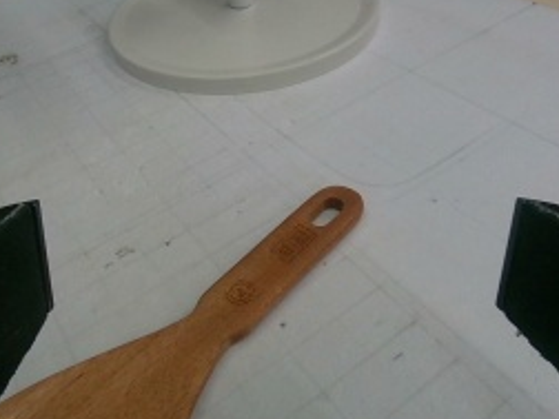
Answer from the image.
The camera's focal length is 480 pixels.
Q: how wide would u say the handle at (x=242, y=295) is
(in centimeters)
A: 2.5 centimeters
